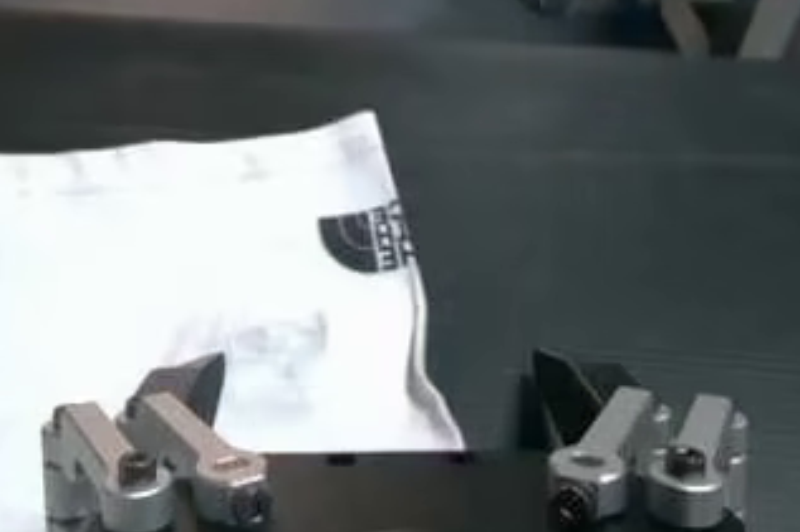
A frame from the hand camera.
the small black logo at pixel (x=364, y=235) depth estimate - 25.6 centimeters
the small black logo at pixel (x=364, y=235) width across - 2.6 centimeters
